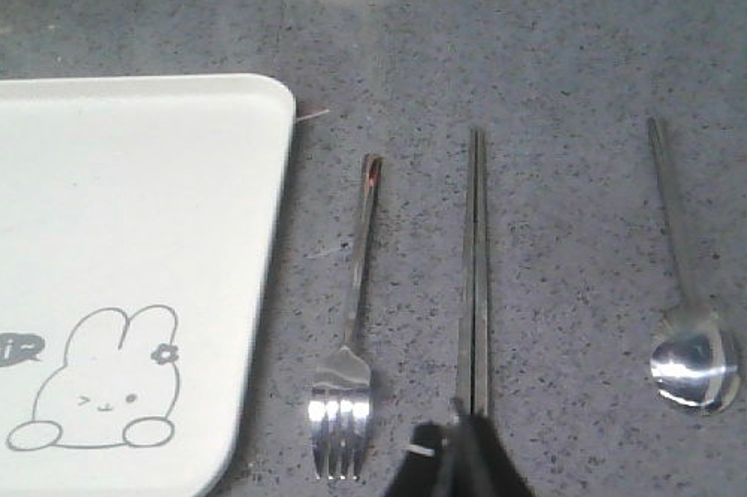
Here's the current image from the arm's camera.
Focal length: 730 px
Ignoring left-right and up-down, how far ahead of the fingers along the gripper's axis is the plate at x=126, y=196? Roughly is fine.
28 cm

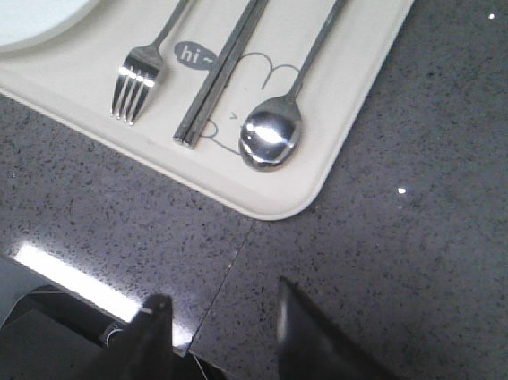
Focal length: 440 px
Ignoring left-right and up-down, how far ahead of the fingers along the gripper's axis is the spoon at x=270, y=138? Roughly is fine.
18 cm

